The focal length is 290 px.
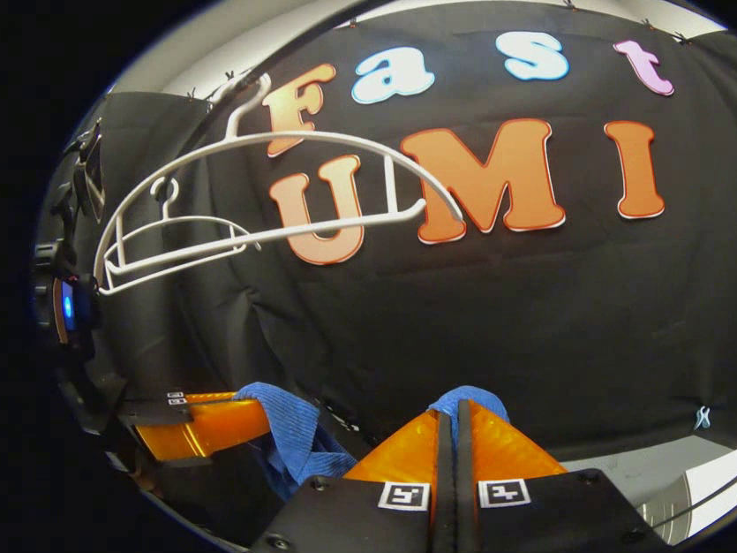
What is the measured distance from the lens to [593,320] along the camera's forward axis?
57.5 centimetres

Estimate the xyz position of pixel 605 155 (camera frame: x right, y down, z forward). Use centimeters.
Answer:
(57.6, -37.5, 47.3)

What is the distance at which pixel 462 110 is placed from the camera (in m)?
0.598

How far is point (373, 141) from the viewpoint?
0.705m

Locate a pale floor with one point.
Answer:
(658, 479)

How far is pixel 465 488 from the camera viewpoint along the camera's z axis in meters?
0.061

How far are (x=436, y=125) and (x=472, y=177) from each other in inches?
7.73

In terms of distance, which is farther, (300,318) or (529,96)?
(300,318)

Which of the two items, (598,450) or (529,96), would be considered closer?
(529,96)

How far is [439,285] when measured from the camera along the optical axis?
70.3 centimetres

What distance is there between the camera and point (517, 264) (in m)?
0.621

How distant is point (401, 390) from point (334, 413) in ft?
0.972

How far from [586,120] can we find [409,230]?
23.77 inches

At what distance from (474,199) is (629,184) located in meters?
0.443

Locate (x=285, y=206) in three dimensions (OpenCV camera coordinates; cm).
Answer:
(-26.7, -24.0, 82.9)

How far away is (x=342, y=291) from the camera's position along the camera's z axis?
814 millimetres

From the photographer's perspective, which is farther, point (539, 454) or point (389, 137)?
point (389, 137)

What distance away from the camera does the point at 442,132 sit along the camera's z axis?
24.61 inches
